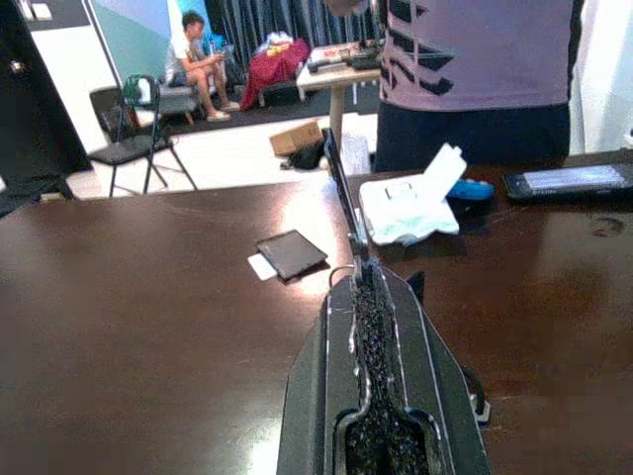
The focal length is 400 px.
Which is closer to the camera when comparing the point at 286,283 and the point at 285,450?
the point at 285,450

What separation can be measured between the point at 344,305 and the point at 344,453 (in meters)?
0.034

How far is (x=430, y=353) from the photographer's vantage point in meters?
0.076

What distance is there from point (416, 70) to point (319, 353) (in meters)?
0.638

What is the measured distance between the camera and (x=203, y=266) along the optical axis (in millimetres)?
478

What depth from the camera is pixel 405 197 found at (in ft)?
1.591

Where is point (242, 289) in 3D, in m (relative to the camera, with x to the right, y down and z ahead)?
(-0.081, 0.057, 0.428)

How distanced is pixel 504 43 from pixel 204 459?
24.26 inches

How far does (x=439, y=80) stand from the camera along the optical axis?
617 mm

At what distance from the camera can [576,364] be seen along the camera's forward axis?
0.287 m

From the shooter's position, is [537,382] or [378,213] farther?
[378,213]

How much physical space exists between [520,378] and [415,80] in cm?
49.7

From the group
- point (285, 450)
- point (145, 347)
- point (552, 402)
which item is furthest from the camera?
point (145, 347)

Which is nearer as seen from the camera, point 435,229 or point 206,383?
point 206,383

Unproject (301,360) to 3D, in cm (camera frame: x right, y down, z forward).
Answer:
(-0.4, 2.5, 8.1)

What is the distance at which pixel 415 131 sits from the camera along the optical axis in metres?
0.682

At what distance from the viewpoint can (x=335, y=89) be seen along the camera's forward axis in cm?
145.9

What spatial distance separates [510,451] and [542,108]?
528mm

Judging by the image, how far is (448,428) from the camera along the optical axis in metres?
0.064

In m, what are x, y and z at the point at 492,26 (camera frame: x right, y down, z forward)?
(0.241, -0.292, 0.559)

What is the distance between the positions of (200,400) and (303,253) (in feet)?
0.673

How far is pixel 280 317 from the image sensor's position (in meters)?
0.382

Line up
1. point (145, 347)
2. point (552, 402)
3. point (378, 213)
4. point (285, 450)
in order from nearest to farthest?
point (285, 450) < point (552, 402) < point (145, 347) < point (378, 213)
